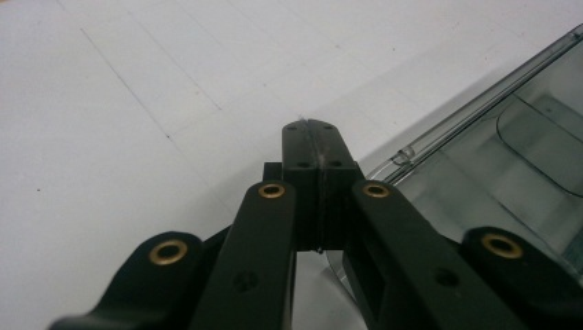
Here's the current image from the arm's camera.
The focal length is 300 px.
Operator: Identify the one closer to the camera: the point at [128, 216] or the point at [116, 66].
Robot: point at [128, 216]
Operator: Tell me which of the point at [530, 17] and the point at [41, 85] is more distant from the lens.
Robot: point at [530, 17]
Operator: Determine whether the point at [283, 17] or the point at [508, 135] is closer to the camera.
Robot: point at [508, 135]
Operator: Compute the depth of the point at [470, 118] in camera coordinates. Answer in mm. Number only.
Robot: 174
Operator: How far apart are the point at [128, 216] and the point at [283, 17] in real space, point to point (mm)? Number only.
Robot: 163
